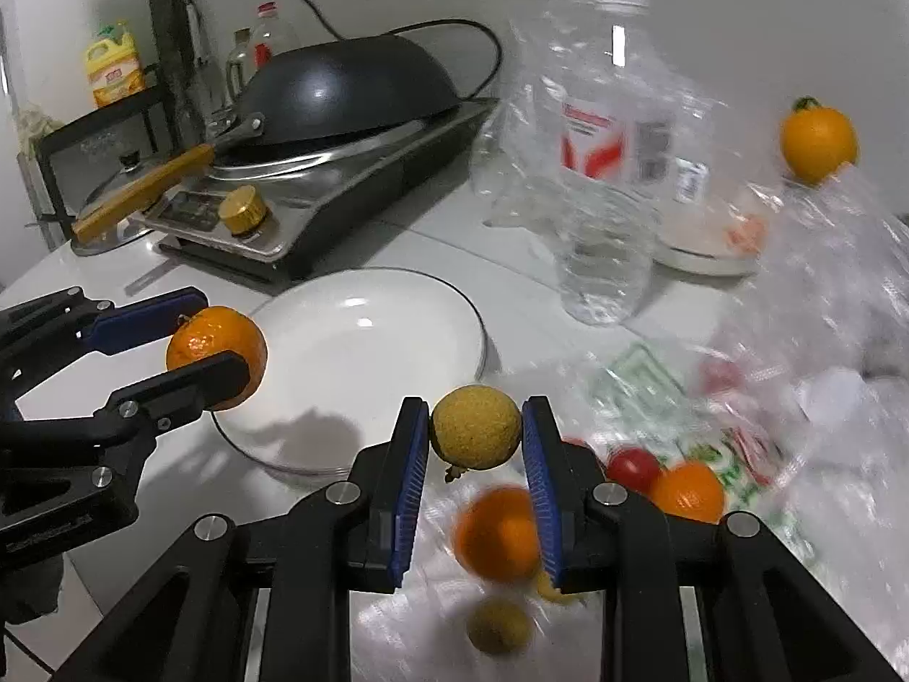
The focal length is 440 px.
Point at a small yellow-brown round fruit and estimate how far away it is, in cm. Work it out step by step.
Position in the image: (477, 425)
Edges: (462, 387), (488, 469)
Apparent size = sqrt((488 - 462)^2 + (469 - 387)^2) = 86 px
Actual size: about 2.3 cm
Depth = focal length * actual size / apparent size = 440 * 2.3 / 86 = 11.8 cm
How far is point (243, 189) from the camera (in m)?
0.319
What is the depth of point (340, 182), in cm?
35.1
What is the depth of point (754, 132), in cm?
28.3
